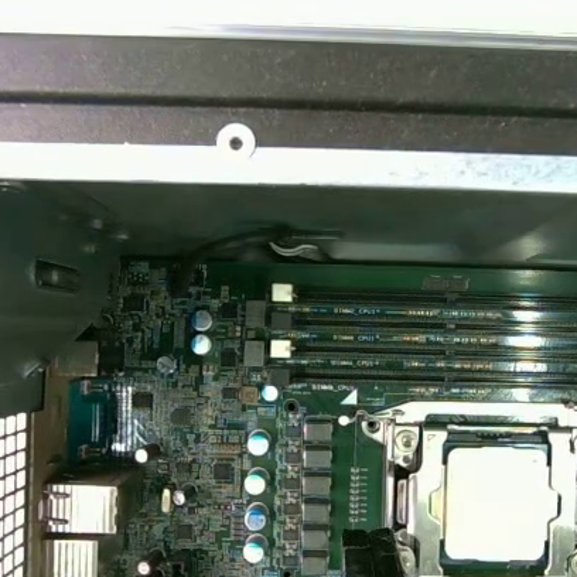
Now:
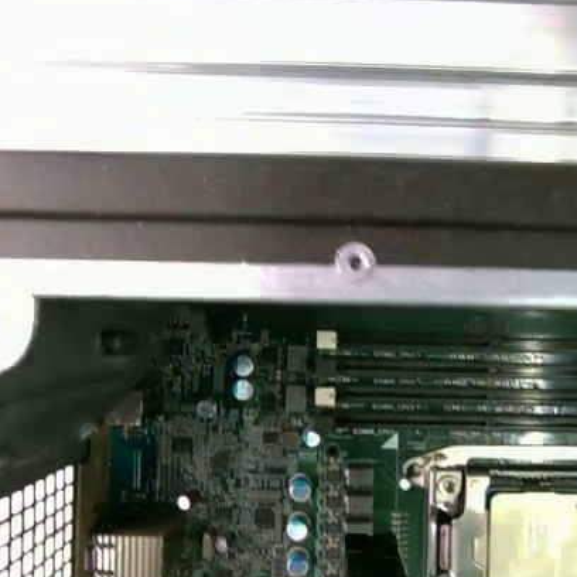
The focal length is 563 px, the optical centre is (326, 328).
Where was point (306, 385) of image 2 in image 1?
[264, 340]
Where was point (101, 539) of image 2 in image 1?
[55, 488]
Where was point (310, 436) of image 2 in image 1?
[268, 390]
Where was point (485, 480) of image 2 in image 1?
[443, 435]
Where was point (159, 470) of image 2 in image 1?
[119, 425]
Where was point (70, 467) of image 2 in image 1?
[22, 414]
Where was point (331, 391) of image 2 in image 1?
[287, 343]
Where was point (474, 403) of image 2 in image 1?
[433, 359]
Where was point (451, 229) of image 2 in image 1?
[330, 110]
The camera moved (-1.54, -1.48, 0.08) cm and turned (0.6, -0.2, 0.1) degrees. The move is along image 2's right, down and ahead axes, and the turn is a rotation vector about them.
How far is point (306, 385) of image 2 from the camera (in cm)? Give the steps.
In image 1: (264, 340)
Lens distortion: small
Without the rotation = (264, 340) rotated by (-0.6, 0.2, -0.1) degrees = (266, 346)
Shift in x = 266 - 306 = -40 px
Pixels from centre = 266 - 326 = -60 px
Depth = (focal length × move right - pixels from centre × move ahead) / shift = (563 × (-1.54) - (-60) × 0.08) / (-40) = (-867.02 - (-4.8)) / (-40) = -862.22 / (-40) = 21.6 cm
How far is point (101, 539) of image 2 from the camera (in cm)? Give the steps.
In image 1: (55, 488)
Lens distortion: small
Without the rotation = (55, 488) rotated by (-0.6, 0.2, -0.1) degrees = (57, 495)
Shift in x = 57 - 101 = -44 px
Pixels from centre = 57 - 326 = -269 px
Depth = (focal length × move right - pixels from centre × move ahead) / shift = (563 × (-1.54) - (-269) × 0.08) / (-44) = (-867.02 - (-21.52)) / (-44) = -845.5 / (-44) = 19.2 cm
